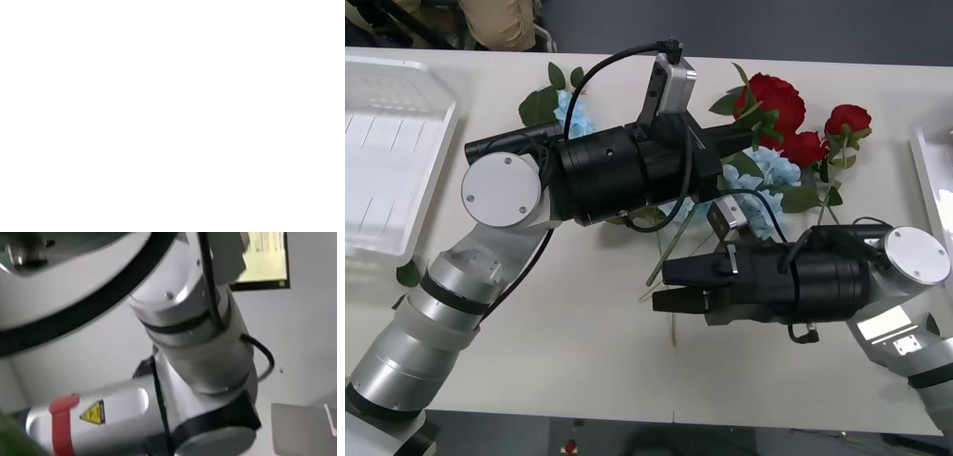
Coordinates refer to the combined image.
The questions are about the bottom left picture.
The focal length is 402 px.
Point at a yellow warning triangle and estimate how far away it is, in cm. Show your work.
Pixel: (91, 412)
Edge pixels: (84, 412), (104, 412)
Span in the image = 104 − 84 = 20 px
True span ≈ 2.0 cm
Distance = focal length × true span / span in the image = 402 × 2.0 / 20 = 40.2 cm
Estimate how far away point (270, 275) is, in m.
1.898
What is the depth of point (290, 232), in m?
2.258
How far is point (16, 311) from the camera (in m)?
2.809
